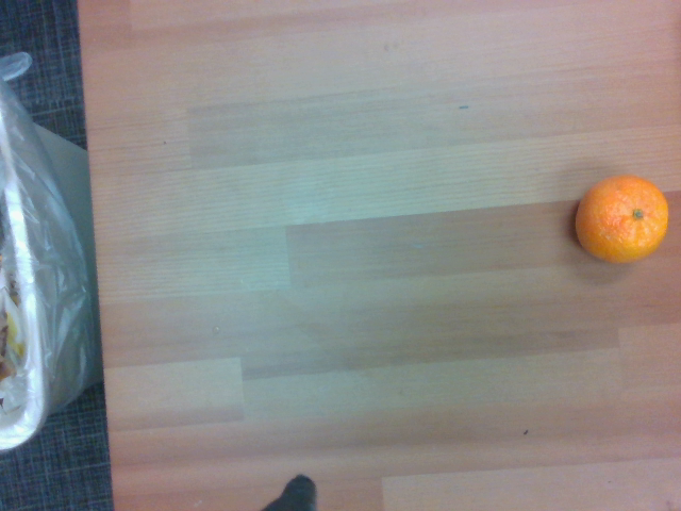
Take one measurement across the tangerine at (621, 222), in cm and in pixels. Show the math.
True span ≈ 5.3 cm
Endpoints: (621, 176), (621, 262)
Span in pixels = 262 − 176 = 86 px
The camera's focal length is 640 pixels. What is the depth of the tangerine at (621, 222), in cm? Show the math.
Depth = focal length × true span / span in pixels = 640 × 5.3 / 86 = 39.4 cm
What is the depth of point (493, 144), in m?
0.441
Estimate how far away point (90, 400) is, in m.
1.149
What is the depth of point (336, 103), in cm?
44.6
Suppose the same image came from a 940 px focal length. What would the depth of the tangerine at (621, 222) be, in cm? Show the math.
Depth = focal length × true span / span in pixels = 940 × 5.3 / 86 = 57.9 cm
